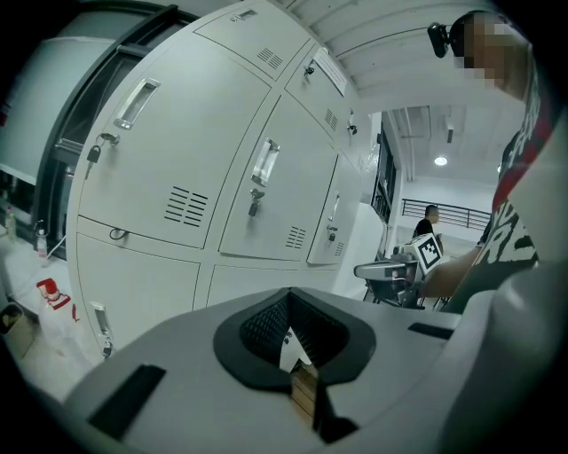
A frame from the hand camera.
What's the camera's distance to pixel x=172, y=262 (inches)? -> Approximately 8.3 in.
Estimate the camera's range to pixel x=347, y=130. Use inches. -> The depth is 19.3 in.
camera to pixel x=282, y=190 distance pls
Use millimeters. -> Approximately 340 mm.
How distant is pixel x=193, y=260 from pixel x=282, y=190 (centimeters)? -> Best guess: 26.2 cm.
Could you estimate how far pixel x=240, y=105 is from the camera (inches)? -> The camera is 9.0 in from pixel x=240, y=105.
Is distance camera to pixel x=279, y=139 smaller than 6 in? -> no
